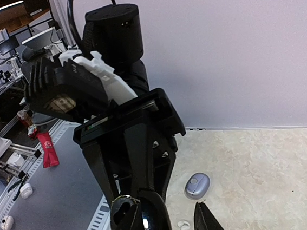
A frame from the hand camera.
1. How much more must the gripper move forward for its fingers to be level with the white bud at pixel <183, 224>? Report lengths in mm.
145 mm.
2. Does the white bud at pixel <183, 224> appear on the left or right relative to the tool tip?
Right.
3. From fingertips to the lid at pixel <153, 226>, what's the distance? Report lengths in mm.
14 mm.
